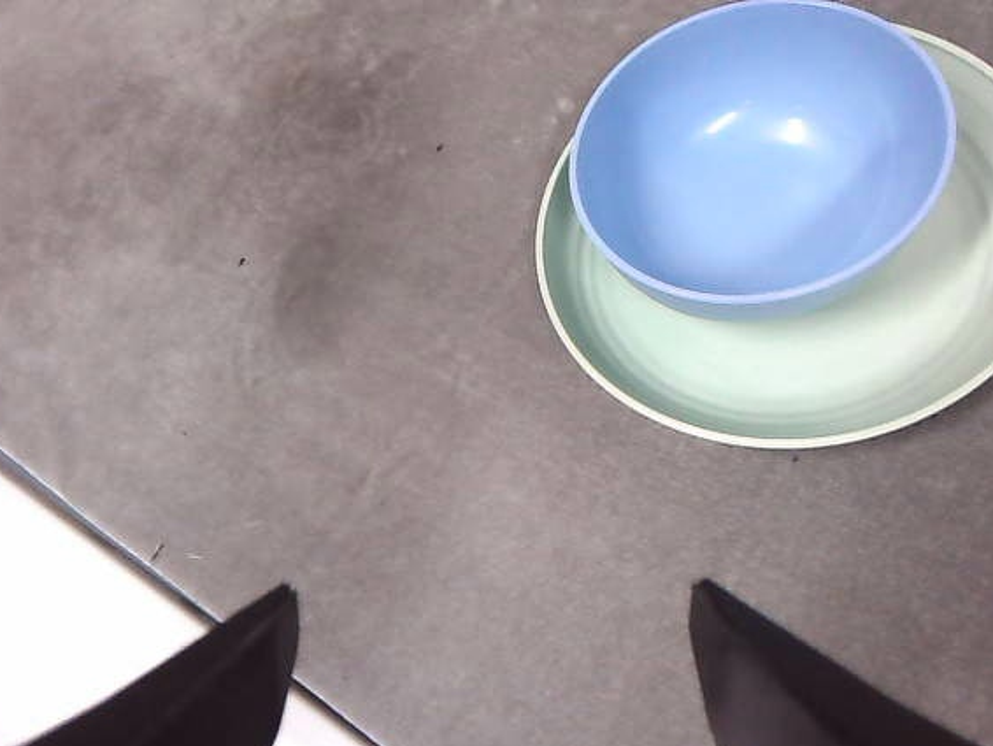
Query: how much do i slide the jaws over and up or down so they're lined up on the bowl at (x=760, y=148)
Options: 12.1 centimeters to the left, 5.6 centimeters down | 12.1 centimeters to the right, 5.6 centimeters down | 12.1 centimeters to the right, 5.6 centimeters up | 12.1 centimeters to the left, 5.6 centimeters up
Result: 12.1 centimeters to the right, 5.6 centimeters up
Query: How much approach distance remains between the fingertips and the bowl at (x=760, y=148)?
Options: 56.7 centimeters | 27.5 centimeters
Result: 27.5 centimeters
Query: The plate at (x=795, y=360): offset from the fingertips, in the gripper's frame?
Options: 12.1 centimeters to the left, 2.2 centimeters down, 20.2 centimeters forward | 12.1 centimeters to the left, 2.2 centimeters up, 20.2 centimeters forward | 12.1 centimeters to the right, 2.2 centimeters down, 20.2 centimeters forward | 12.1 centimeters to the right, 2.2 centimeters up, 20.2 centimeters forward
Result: 12.1 centimeters to the right, 2.2 centimeters down, 20.2 centimeters forward
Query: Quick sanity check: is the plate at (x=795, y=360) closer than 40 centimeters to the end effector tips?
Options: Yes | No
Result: Yes
